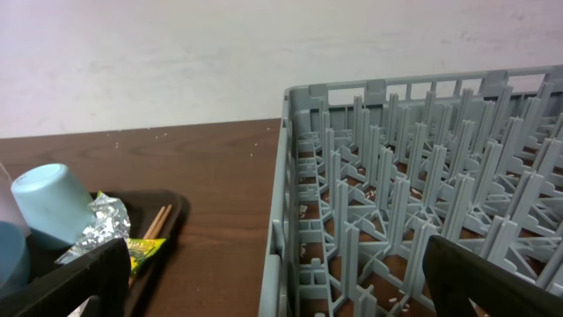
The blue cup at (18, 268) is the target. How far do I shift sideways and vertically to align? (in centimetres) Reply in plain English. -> Approximately 24.6cm left and 13.5cm down.
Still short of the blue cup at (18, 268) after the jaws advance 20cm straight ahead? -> Nope
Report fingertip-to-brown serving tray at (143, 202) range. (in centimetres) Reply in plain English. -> The fingertips are 35.8cm from the brown serving tray.
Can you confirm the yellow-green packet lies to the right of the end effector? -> Nope
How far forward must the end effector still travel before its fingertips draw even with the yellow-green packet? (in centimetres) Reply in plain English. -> 15.8cm more.
